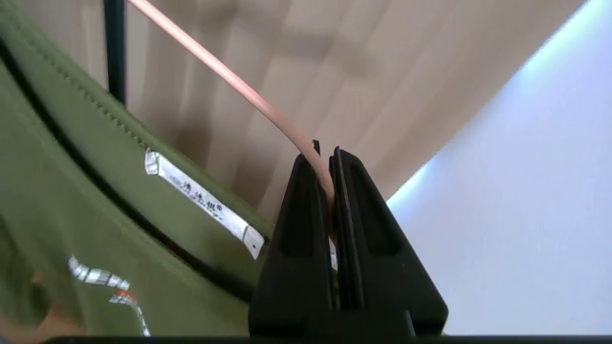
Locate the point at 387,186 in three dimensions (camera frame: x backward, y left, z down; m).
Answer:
(-0.928, -0.251, 0.042)

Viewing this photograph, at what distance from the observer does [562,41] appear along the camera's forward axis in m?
0.584

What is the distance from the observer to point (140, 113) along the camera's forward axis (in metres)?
0.742

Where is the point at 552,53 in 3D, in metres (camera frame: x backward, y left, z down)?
(-0.600, -0.487, -0.233)

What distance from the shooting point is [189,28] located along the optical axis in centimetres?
59.5

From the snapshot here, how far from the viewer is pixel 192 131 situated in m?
0.822

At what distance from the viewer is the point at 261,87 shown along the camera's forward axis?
725mm

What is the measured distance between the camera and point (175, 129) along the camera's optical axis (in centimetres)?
81.0

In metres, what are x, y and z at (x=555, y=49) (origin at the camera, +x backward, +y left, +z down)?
(-0.594, -0.488, -0.241)

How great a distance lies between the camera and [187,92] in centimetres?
71.4

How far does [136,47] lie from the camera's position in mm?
602

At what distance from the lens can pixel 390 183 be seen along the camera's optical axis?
0.926 meters
